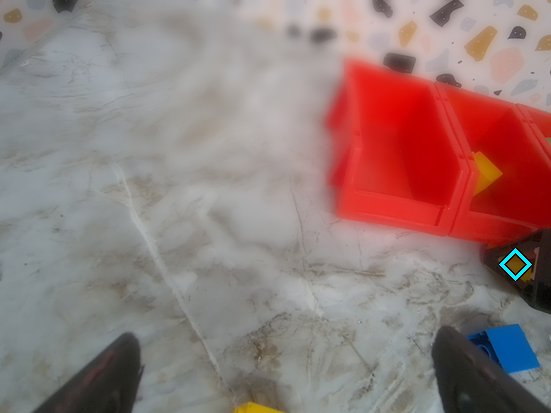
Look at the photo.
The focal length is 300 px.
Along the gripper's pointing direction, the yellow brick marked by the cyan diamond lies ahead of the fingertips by 18.0 centimetres.
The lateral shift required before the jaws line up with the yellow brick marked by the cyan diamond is 24.7 centimetres to the right.
